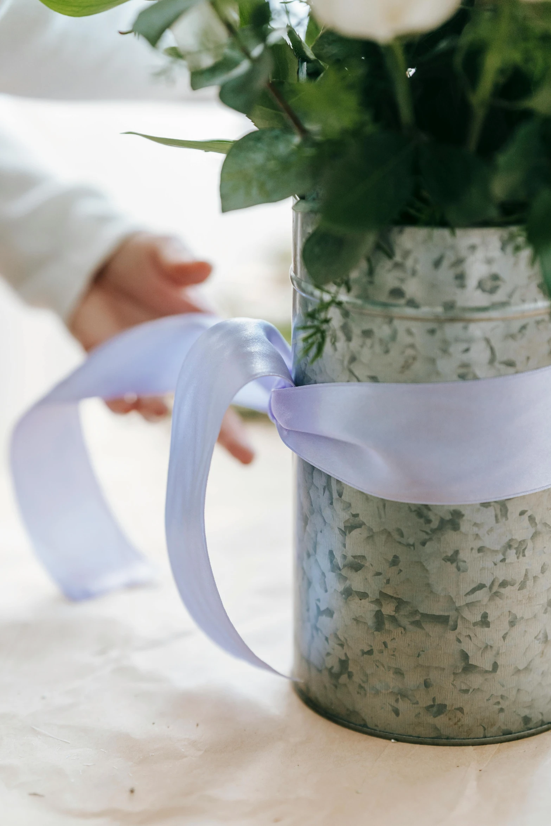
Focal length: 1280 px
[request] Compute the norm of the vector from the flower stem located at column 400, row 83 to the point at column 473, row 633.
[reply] Around 240 millimetres.
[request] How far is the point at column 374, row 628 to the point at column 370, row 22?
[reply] Somewhere around 266 millimetres.
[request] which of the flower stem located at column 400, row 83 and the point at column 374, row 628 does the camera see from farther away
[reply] I think the point at column 374, row 628.
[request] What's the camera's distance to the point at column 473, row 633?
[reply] 566 millimetres or so.
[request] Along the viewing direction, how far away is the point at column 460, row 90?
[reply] 510 millimetres.
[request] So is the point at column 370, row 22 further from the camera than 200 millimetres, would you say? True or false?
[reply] true
